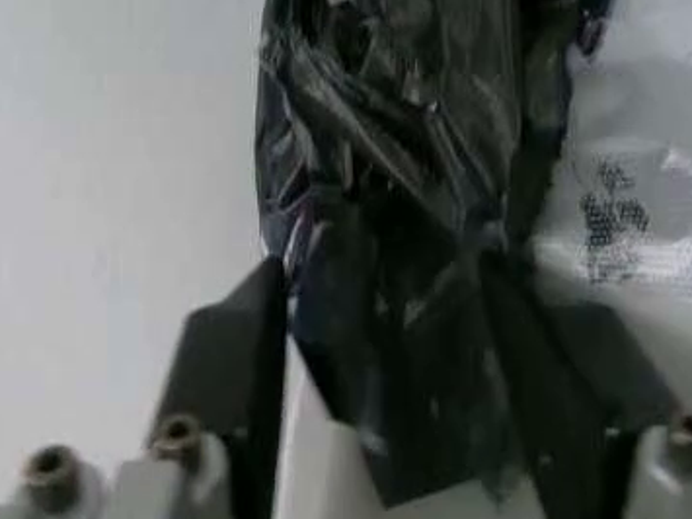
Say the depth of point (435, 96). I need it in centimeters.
Maybe 11.9 centimeters.
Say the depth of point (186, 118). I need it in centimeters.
Maybe 18.8 centimeters.
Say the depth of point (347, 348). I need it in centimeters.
Maybe 13.0 centimeters.
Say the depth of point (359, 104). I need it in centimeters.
Maybe 12.9 centimeters.
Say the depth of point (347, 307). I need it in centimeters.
Maybe 13.0 centimeters.
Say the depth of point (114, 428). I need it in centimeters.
Maybe 20.9 centimeters.
